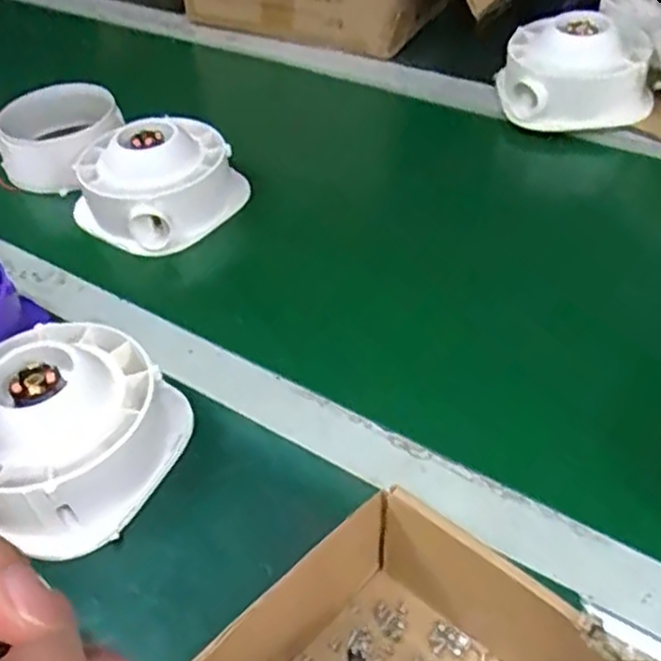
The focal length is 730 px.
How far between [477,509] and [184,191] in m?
0.350

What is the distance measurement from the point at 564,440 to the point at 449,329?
6.47 inches

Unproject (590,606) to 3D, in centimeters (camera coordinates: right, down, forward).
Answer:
(13.0, 13.8, 36.6)

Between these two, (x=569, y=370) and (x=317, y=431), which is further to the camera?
(x=569, y=370)

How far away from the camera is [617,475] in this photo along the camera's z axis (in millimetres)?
734

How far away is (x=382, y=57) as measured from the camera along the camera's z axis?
82.3cm

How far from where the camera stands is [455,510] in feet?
1.347

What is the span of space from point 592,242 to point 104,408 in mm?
523

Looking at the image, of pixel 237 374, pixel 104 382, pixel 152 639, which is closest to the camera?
pixel 152 639

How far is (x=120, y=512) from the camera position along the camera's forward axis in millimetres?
414

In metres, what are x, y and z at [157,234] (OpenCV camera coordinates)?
(-0.144, -0.080, 0.603)

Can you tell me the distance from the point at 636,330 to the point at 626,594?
41.3 cm

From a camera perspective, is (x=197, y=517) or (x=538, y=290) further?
(x=538, y=290)

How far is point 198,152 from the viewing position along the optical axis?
2.025ft

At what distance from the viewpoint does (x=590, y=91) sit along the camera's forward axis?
679 mm

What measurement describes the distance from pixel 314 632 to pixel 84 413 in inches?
6.78

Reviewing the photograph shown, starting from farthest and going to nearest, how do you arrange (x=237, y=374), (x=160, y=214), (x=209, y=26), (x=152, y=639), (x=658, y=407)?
(x=209, y=26) → (x=658, y=407) → (x=160, y=214) → (x=237, y=374) → (x=152, y=639)

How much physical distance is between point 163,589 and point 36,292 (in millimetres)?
286

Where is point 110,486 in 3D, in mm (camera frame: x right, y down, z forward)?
(-129, 91, 420)

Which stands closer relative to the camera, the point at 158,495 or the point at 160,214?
the point at 158,495

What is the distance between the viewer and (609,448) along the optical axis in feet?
2.432

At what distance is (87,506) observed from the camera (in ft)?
1.346

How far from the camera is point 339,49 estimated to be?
82.2 centimetres
